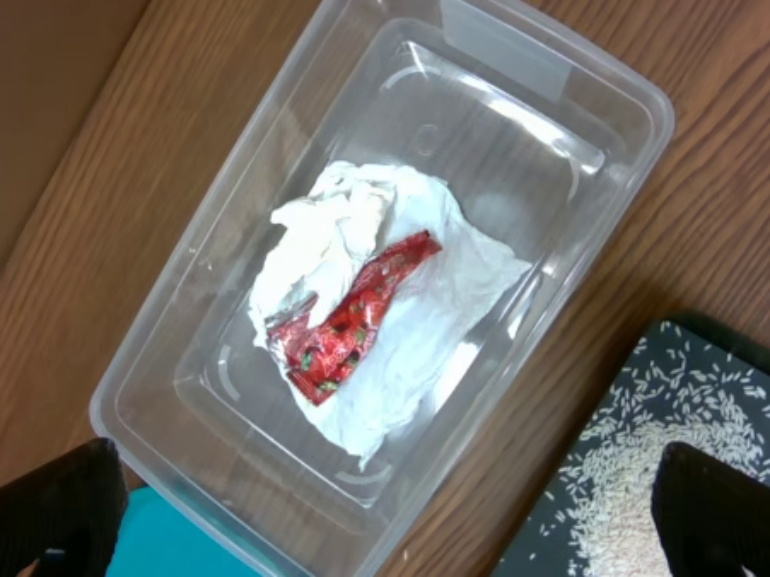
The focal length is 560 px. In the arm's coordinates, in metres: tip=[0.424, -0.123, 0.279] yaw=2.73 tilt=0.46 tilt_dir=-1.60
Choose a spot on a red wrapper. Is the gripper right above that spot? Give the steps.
Red wrapper: pixel (325, 349)
Going straight down, the gripper lands at: (463, 318)
Error right in the image ≈ -0.092 m
Error up in the image ≈ -0.023 m
Image right, in the arm's axes = (cos(yaw), sin(yaw)) = (cos(2.73), sin(2.73)) = (-0.916, 0.400)
Image up, in the arm's axes = (-sin(yaw), cos(yaw)) = (-0.400, -0.916)
Move = error right × image right + error up × image up = -0.092 × (-0.916, 0.400) + (-0.023) × (-0.400, -0.916) = (0.093, -0.016) m
New position = tip + move = (0.424, -0.123) + (0.093, -0.016) = (0.517, -0.139) m
Length of the move = √(0.093² + (-0.016)²) = 0.094 m
Lined up (within 0.02 m)? 0.094 ≥ 0.02, so no
